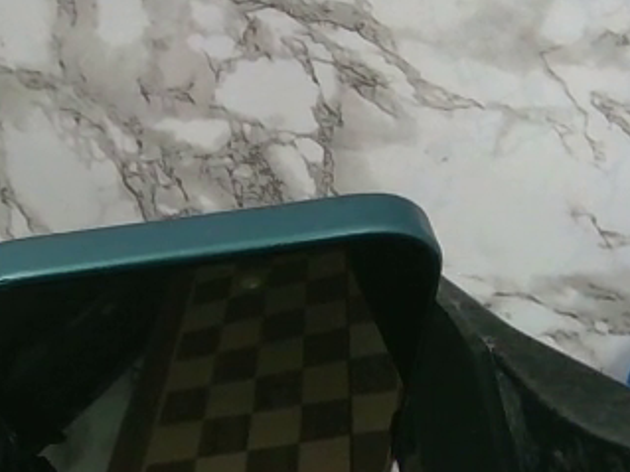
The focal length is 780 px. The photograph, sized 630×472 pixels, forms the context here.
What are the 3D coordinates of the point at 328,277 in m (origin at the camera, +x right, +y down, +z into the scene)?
(0.002, 0.006, 0.111)

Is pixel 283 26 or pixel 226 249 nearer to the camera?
pixel 226 249

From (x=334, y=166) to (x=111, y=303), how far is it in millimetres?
288

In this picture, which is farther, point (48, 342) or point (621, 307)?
point (621, 307)

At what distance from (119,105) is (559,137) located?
226 millimetres

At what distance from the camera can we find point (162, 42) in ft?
1.367

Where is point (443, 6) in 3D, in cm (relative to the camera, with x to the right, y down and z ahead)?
(6.6, -11.9, 40.1)

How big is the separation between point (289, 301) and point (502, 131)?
0.291 m

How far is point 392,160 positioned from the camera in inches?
15.18

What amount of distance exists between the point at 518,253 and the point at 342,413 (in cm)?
24.7

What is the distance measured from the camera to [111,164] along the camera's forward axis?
404 mm

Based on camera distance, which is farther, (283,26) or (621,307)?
(283,26)

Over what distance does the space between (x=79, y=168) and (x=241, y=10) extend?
12.3cm

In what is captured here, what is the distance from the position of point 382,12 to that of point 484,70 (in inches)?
2.42

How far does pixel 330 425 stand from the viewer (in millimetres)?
141

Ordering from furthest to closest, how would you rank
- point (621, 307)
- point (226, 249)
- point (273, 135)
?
1. point (273, 135)
2. point (621, 307)
3. point (226, 249)

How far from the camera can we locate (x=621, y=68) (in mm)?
382

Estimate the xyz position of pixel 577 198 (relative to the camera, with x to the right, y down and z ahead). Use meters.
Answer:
(0.121, -0.018, 0.371)

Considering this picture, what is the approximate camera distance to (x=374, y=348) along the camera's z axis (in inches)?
4.96

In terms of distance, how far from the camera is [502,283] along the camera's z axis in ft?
1.201

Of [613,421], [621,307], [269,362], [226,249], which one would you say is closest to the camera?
[613,421]

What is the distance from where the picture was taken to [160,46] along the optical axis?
1.366 ft

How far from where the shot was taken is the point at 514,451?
85 millimetres
